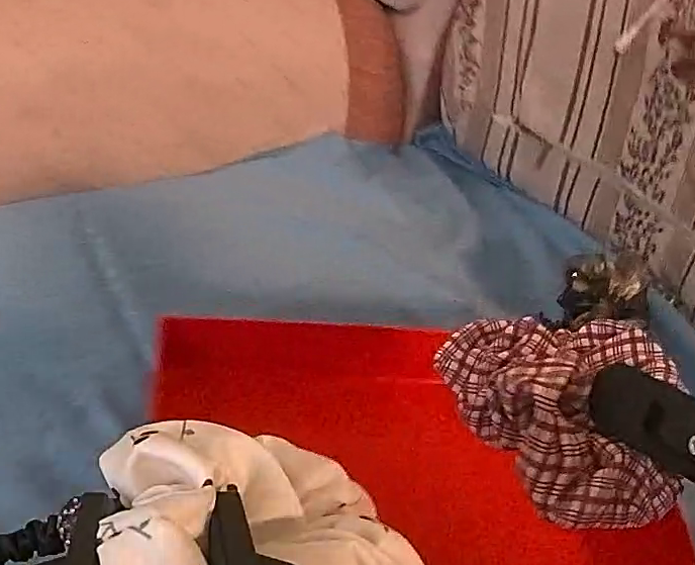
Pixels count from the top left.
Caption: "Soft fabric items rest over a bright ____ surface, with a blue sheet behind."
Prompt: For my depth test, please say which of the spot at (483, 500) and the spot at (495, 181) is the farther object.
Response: I'd go with the spot at (495, 181).

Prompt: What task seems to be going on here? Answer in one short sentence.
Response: A gripper seems to be picking up or sorting scrunchies.

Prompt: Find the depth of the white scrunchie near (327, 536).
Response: It's roughly 4.8 in from the lens.

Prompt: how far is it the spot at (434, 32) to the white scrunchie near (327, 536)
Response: roughly 25.3 in

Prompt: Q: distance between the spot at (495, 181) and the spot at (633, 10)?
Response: Roughly 9.5 in in a straight line.

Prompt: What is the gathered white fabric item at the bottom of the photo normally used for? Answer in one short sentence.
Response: It is normally used for tying back hair.

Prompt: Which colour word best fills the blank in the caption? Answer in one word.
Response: Red

